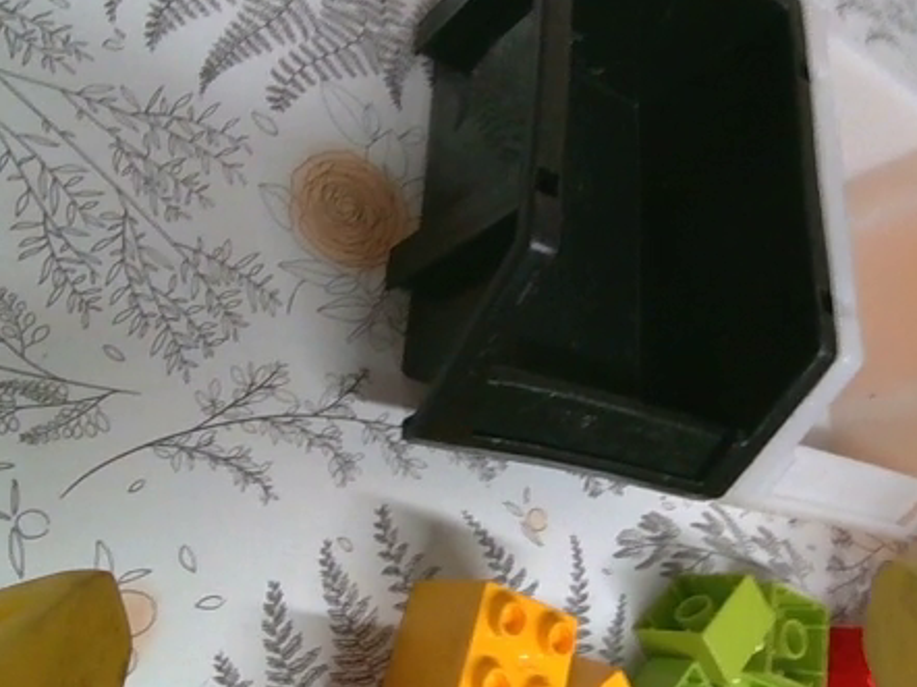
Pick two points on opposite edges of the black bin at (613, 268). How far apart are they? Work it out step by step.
Physical size ≈ 12.9 cm
Edges: (430, 136), (815, 185)
Size in pixels = √((815 - 430)² + (185 - 136)²) = 388 px
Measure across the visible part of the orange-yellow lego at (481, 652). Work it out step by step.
Physical size ≈ 4.7 cm
Edges: (401, 628), (568, 678)
Size in pixels = √((568 - 401)² + (678 - 628)²) = 174 px
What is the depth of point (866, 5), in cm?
51.8
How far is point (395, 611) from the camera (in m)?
0.227
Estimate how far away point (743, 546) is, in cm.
31.5
